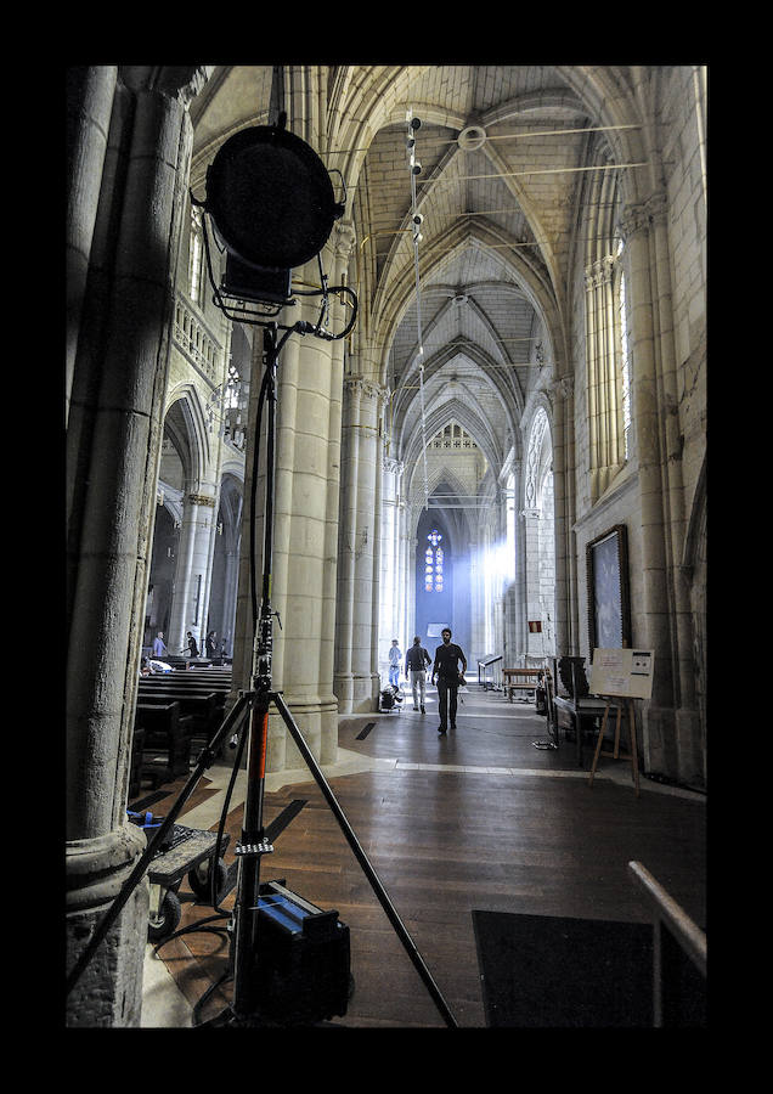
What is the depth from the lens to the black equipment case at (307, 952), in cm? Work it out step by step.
Opposite edges: (277, 882), (278, 1024)
True size across the view ≈ 38.9 cm
Apparent size = √((278 − 277)² + (1024 − 882)²) = 142 px
Focal length ≈ 560 px
Distance from the camera = focal length × true size ÷ apparent size = 560 × 38.9 ÷ 142 = 153.4 cm
